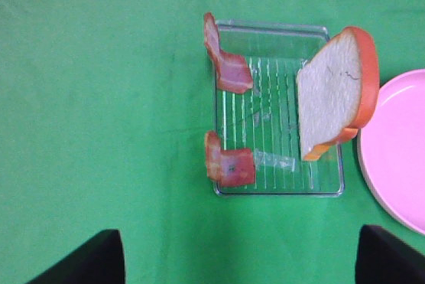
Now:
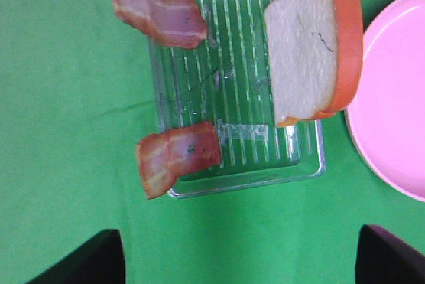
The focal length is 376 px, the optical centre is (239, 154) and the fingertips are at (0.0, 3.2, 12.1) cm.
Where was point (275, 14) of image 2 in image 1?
[307, 74]
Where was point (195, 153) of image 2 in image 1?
[234, 171]
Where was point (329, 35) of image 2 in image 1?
[354, 70]
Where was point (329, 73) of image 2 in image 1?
[354, 95]
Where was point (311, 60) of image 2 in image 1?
[339, 93]
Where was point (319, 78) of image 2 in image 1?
[345, 102]
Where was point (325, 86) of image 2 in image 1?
[350, 106]
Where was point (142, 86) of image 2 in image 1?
[197, 116]
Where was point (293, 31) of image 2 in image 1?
[323, 79]
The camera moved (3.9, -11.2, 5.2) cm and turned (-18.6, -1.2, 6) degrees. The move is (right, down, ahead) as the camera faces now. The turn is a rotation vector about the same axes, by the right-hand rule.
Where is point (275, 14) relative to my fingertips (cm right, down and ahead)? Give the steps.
Match in image 1: (307, 74)
Lens distortion: small
Without the rotation = (307, 74) rotated by (18.6, 1.2, -6) degrees = (308, -78)
Shift in y = -78 − 14 = -92 px
Pixels from centre = -78 − 154 = -232 px
Depth = (focal length × move down − pixels from centre × move ahead) / shift = (376 × (-11.2) − (-232) × 5.2) / (-92) = (-4211.2 − (-1206.4)) / (-92) = -3004.8 / (-92) = 32.7 cm
Right of the camera = (x − centre x) × depth / focal length = (275 − 239) × 32.7 / 376 = 3.1 cm
Down from the camera = (y − centre y) × depth / focal length = (14 − 154) × 32.7 / 376 = -12.2 cm
From the fingertips = (right, down, depth) − fingertips = (3.1, -12.2, 32.7) − (0.0, 3.2, 12.1) = (3.1, -15.4, 20.6) cm
Between the fingers? no
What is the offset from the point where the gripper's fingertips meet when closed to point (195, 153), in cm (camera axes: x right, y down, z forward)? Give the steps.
Match in image 1: (234, 171)
Lens distortion: small
Without the rotation = (234, 171) rotated by (18.6, 1.2, -6) degrees = (237, 46)
Shift in y = 46 − 153 = -107 px
Pixels from centre = 46 − 154 = -108 px
Depth = (focal length × move down − pixels from centre × move ahead) / shift = (376 × (-11.2) − (-108) × 5.2) / (-107) = (-4211.2 − (-561.6)) / (-107) = -3649.6 / (-107) = 34.1 cm
Right of the camera = (x − centre x) × depth / focal length = (195 − 239) × 34.1 / 376 = -4.0 cm
Down from the camera = (y − centre y) × depth / focal length = (153 − 154) × 34.1 / 376 = -0.1 cm
From the fingertips = (right, down, depth) − fingertips = (-4.0, -0.1, 34.1) − (0.0, 3.2, 12.1) = (-4.0, -3.3, 22.0) cm
Between the fingers? no
